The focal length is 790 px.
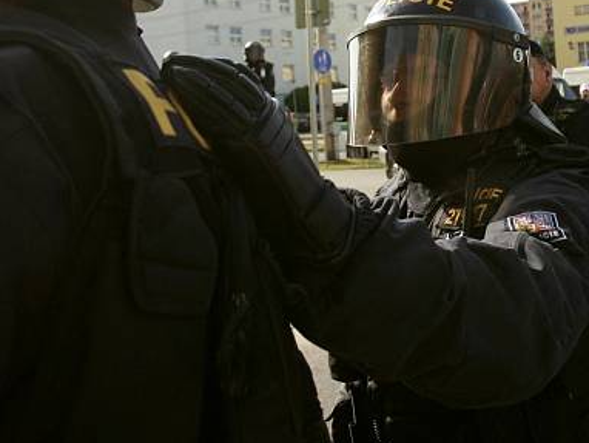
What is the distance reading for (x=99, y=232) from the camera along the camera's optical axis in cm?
81

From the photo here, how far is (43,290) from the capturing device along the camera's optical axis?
0.76 m

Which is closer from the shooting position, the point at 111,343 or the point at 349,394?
the point at 111,343

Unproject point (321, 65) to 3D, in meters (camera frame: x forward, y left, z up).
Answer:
(16.74, -0.59, 3.35)

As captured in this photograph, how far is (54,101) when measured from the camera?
2.67ft

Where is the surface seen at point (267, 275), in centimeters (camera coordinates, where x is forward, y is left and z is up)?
(98, 3, -7)

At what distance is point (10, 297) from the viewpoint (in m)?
0.73

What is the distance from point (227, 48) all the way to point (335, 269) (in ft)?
169

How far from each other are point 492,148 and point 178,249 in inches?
53.9

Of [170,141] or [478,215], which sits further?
[478,215]

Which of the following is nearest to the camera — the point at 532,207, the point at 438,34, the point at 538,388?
the point at 538,388

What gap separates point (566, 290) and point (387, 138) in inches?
30.5

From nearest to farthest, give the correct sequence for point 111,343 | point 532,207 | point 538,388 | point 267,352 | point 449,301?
point 111,343 < point 267,352 < point 449,301 < point 538,388 < point 532,207

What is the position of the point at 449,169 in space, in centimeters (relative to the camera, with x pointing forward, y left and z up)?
(209, -42, 14)

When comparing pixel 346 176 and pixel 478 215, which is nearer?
pixel 478 215

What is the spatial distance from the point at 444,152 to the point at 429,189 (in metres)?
0.12

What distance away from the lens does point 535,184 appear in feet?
5.77

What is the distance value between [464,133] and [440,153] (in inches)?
4.9

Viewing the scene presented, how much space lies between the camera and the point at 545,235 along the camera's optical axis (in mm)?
1528

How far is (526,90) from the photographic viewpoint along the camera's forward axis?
2.05m

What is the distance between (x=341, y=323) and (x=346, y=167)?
18322mm

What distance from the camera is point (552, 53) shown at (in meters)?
45.7

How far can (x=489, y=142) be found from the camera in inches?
80.2
